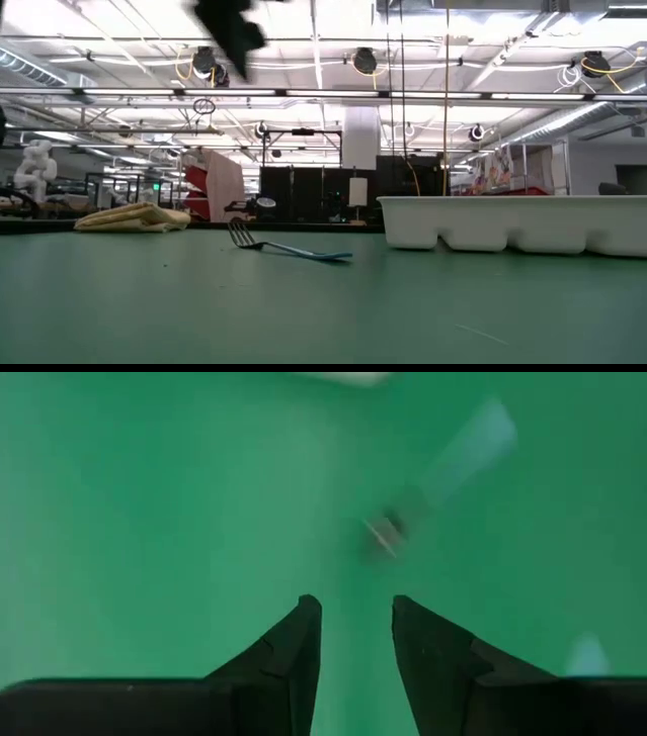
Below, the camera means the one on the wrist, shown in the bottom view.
How far left or right of the fingertips is the blurred fork at <430, 489>? [centimetres] Just the number. Use signs: + is right.
7.9

how far till the fingertips are even with the blurred fork at <430, 489>
[centimetres] Just the number.
19.1

